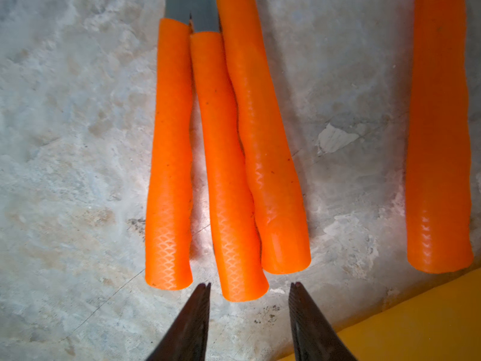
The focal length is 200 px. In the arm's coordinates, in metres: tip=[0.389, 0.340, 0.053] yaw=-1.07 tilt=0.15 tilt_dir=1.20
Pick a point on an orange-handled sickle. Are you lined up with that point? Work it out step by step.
Orange-handled sickle: pixel (439, 251)
Spot straight below the gripper: (251, 253)
Offset right in the image ~ 0.098 m
Offset up in the image ~ 0.011 m
Image right, in the arm's axes = (cos(yaw), sin(yaw)) = (cos(-1.07), sin(-1.07)) = (0.480, -0.877)
Image up, in the arm's axes = (-sin(yaw), cos(yaw)) = (0.877, 0.480)
Move = offset right * image right + offset up * image up = 0.098 * (0.480, -0.877) + 0.011 * (0.877, 0.480) = (0.057, -0.081) m
Goal = tip + move = (0.389, 0.340) + (0.057, -0.081) = (0.446, 0.259) m
Length of the move = sqrt(0.057**2 + (-0.081)**2) = 0.099 m
Lined up (within 0.02 m)? 0.099 >= 0.02, so no
